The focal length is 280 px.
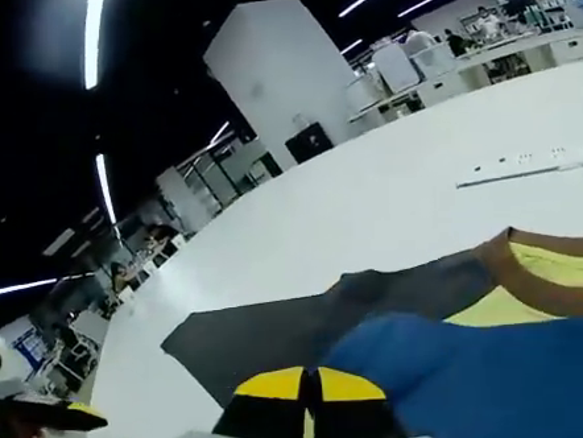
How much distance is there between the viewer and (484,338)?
0.109 m

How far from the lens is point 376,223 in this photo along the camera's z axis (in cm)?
31.9

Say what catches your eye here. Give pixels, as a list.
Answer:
- garment (529, 388)

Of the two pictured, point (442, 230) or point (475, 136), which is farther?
point (475, 136)

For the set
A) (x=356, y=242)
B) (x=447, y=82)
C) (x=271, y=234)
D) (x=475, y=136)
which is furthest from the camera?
(x=447, y=82)

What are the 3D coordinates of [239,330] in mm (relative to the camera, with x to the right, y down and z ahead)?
(-59, 124, 289)

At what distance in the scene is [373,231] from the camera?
307mm

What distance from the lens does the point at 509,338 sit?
0.320 ft

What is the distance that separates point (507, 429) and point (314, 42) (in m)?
3.381

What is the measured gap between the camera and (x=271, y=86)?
2.651m

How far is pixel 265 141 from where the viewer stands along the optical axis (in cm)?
315.4

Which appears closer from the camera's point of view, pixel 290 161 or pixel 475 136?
pixel 475 136

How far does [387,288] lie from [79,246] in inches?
250.26

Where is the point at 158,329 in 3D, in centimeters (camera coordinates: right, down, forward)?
(-26.7, 21.3, 47.7)

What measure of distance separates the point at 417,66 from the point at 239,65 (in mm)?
1899

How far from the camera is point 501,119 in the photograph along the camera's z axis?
1.138ft

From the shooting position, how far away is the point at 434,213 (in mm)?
257

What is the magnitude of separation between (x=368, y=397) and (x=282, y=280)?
266 mm
